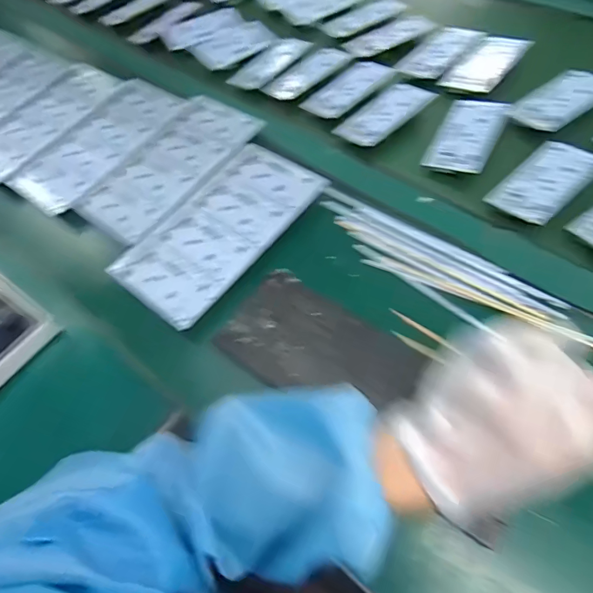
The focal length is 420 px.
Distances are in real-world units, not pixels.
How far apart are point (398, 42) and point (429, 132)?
179mm

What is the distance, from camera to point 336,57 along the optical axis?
1.905 feet

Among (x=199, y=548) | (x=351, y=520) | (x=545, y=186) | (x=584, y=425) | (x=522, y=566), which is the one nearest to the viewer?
(x=584, y=425)

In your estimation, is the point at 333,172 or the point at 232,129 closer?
the point at 333,172

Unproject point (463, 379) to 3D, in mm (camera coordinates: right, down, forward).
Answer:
(98, 49, 247)

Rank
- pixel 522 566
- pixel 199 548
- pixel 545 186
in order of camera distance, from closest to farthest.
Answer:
pixel 199 548, pixel 522 566, pixel 545 186

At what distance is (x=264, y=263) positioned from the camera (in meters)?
0.432

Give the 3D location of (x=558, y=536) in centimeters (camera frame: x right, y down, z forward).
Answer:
(21.0, 19.2, 33.6)

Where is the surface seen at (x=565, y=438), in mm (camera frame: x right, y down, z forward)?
(133, 70, 207)

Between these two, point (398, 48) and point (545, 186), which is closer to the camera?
point (545, 186)

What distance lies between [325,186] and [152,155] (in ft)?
0.750

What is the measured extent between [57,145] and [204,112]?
198 millimetres

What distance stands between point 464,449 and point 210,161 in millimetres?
418

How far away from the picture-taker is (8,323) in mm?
449

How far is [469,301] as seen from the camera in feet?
1.304

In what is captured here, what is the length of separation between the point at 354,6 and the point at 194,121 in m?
0.345

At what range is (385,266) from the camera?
427 millimetres

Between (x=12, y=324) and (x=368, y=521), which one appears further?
(x=12, y=324)

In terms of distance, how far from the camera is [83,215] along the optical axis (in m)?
0.499

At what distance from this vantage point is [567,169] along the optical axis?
0.433m

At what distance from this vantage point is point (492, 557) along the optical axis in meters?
0.350

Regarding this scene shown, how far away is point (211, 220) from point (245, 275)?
86 mm

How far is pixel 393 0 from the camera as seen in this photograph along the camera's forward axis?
2.164 ft
